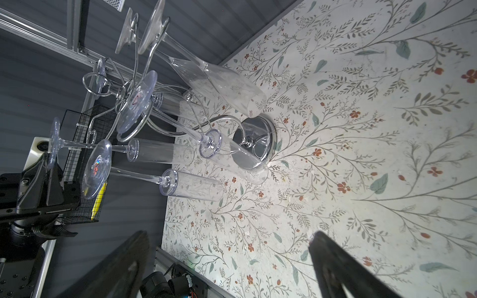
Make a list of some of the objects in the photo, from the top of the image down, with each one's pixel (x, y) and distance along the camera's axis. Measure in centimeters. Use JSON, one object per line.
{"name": "clear plastic champagne flute", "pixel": [241, 93], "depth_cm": 29.1}
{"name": "clear plastic champagne flute", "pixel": [139, 100], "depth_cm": 16.6}
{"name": "yellow object", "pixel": [95, 209], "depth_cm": 55.9}

